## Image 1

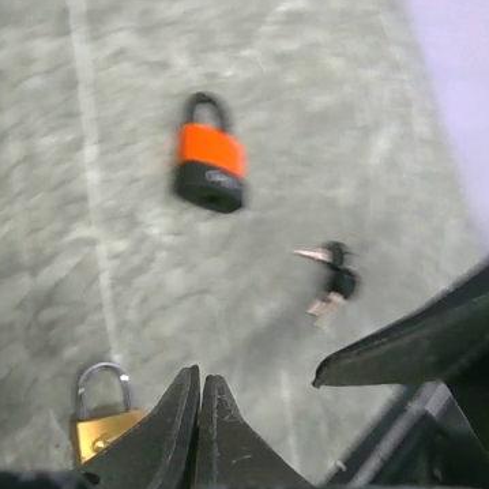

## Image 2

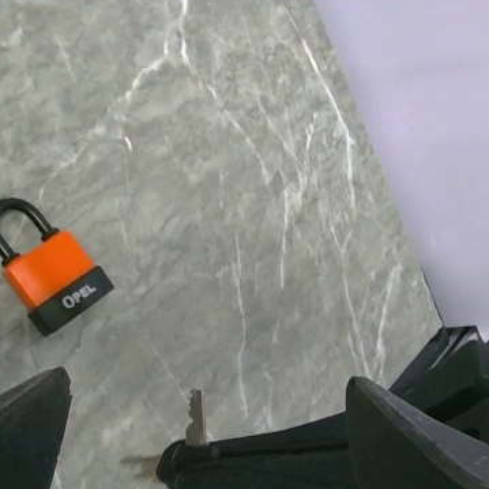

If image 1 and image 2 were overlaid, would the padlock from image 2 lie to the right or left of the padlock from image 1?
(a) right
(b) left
b
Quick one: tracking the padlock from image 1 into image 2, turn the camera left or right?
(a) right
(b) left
b
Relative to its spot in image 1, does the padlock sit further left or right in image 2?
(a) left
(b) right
a
